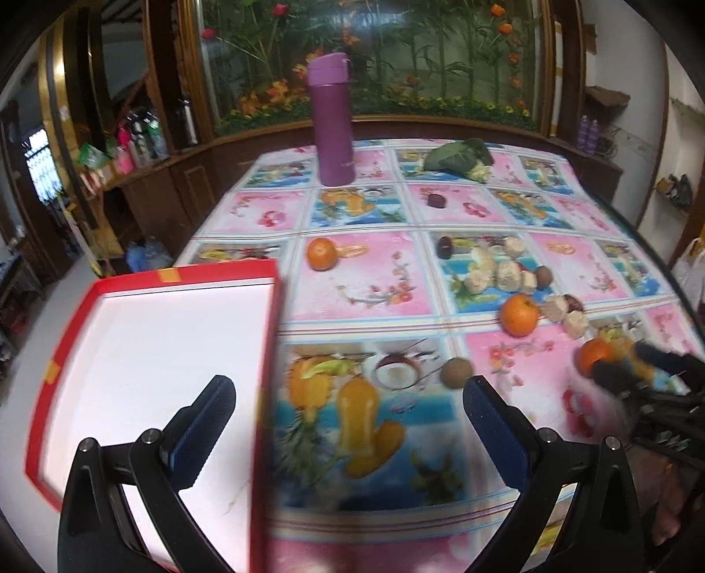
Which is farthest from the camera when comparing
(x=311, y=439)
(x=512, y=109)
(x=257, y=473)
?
(x=512, y=109)

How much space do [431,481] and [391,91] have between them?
4.632 ft

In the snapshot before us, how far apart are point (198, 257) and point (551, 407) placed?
1.274 ft

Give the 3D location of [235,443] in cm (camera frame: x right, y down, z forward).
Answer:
(-7.6, 9.5, 15.0)

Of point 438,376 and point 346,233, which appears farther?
point 346,233

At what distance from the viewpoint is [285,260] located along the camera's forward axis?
0.947 ft

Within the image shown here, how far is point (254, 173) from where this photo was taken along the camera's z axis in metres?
0.488

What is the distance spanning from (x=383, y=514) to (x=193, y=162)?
59.84 inches

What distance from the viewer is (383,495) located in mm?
128

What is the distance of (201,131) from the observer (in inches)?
41.47

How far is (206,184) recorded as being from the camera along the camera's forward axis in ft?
3.987

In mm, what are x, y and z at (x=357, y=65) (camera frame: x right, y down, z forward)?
(34, -1080, 920)

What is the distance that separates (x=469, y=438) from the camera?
14.7 centimetres

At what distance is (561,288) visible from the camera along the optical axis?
0.230 m

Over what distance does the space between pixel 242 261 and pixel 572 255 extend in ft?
1.289

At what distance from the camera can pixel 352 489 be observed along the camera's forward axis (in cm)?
13.2

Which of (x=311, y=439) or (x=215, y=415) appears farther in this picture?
(x=311, y=439)
